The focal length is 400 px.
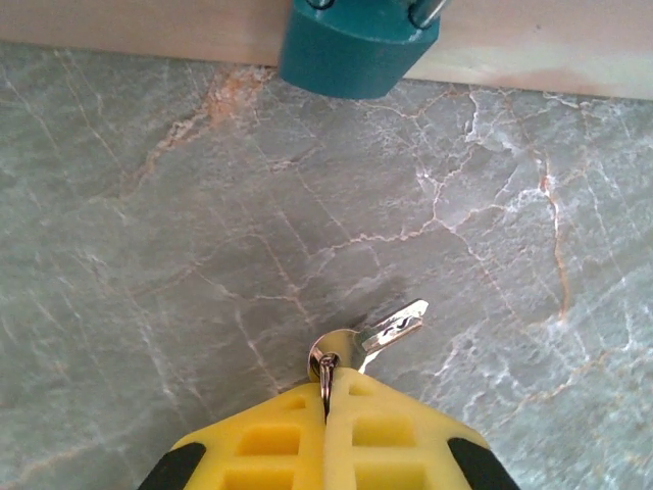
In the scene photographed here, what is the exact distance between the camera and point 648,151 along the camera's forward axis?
11.1 centimetres

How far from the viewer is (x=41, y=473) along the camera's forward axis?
88mm

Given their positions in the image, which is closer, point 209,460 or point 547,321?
point 209,460

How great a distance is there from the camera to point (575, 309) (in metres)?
0.11

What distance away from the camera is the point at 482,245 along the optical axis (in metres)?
0.10

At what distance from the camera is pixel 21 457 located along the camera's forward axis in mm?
88

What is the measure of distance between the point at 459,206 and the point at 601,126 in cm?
4.8

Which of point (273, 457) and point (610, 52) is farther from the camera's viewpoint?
point (610, 52)

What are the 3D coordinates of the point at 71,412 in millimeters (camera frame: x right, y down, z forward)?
(-56, 38, 90)

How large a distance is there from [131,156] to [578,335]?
12.2cm

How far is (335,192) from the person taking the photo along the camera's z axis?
100 millimetres

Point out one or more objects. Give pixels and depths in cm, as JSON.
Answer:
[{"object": "light padlock", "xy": [356, 41], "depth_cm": 6.4}]

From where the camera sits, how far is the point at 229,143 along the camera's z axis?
0.10 metres

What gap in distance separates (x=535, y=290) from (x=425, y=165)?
0.143 feet

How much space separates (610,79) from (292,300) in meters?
0.10

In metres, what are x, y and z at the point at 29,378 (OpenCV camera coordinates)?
(-0.066, 0.030, 0.089)

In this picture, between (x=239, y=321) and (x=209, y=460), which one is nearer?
(x=209, y=460)

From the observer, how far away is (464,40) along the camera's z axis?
83 mm
